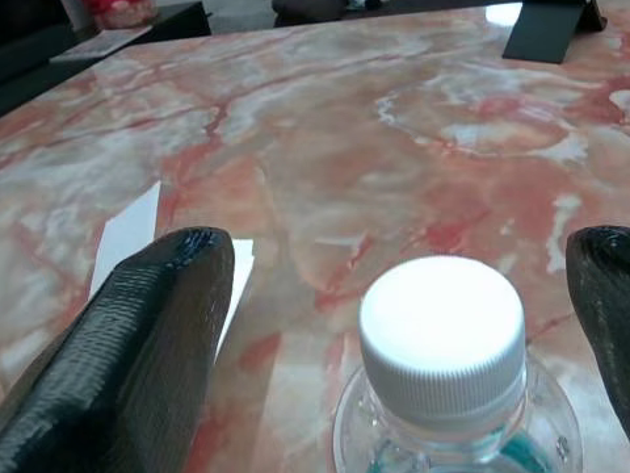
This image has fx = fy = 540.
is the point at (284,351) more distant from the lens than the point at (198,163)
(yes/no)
no
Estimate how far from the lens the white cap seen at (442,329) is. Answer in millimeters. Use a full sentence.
The distance between the lens and the white cap seen at (442,329) is 87 mm.
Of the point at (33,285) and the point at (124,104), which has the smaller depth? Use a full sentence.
Between the point at (33,285) and the point at (124,104), the one closer to the camera is the point at (33,285).
